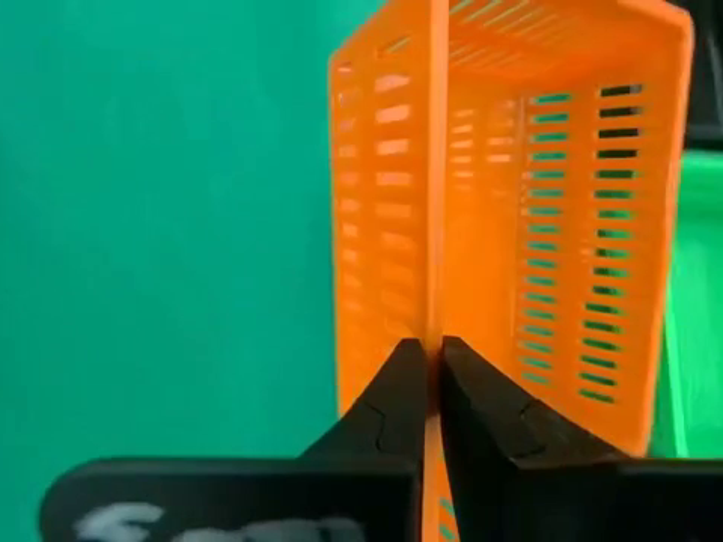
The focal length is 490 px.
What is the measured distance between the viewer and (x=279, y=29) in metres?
0.340

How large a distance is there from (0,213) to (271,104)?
176mm

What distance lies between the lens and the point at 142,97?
32.3 centimetres

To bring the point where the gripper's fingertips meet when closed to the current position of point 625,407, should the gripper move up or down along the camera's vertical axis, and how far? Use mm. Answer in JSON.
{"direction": "down", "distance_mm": 27}

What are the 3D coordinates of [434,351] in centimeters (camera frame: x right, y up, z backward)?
(1.5, -1.6, -9.9)

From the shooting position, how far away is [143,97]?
323 mm

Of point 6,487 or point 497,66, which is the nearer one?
point 497,66

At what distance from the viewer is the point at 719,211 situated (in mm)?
286

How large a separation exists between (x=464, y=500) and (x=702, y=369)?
0.270 meters

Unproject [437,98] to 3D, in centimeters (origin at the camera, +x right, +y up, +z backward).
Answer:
(1.6, 3.5, -9.9)

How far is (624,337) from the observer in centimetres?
16.2

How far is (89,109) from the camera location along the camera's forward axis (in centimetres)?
31.9

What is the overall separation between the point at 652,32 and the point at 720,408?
0.230 meters

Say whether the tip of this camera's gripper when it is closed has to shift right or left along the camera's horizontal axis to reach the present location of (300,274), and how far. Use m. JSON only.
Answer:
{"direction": "left", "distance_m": 0.051}

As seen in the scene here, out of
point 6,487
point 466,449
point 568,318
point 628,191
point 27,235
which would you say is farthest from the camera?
point 27,235

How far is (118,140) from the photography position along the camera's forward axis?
0.314 metres

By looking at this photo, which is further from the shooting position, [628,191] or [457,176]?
[457,176]

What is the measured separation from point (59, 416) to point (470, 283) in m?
0.233

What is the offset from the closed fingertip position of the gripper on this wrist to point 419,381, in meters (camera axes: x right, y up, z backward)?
(-0.005, 0.001, 0.028)

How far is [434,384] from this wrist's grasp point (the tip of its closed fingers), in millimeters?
16

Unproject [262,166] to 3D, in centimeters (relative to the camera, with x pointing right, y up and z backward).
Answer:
(-6.2, 6.6, -31.2)

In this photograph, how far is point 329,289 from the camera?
29.1 cm

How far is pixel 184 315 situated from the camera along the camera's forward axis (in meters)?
0.285

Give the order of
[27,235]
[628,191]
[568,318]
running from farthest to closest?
[27,235], [568,318], [628,191]

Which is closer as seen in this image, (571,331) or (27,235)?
(571,331)

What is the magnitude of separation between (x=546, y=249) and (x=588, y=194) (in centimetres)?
2.7

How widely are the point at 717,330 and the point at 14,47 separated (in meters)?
0.482
